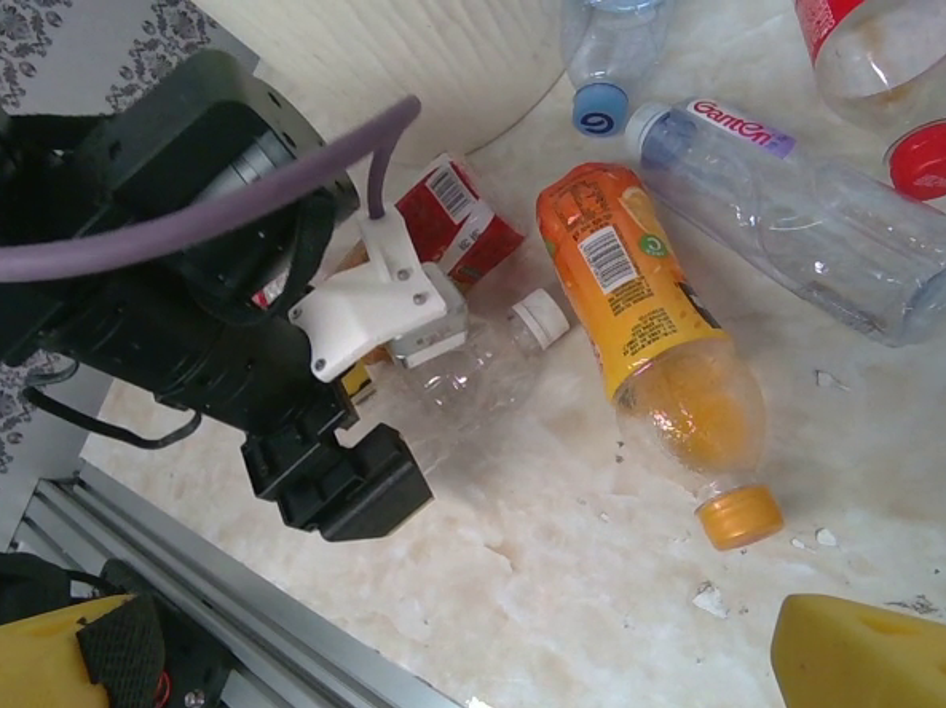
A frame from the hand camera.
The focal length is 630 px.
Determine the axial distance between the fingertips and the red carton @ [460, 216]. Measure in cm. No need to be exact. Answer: 30 centimeters
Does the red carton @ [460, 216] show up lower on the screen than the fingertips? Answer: no
